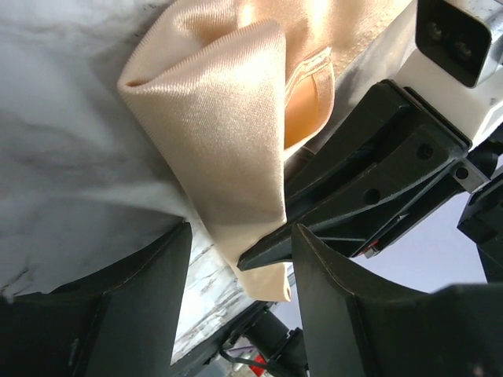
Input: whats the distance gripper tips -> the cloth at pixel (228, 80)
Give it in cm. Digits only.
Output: 8.8
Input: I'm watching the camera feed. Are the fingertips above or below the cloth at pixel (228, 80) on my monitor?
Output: below
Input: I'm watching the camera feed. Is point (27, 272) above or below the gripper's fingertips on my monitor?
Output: below
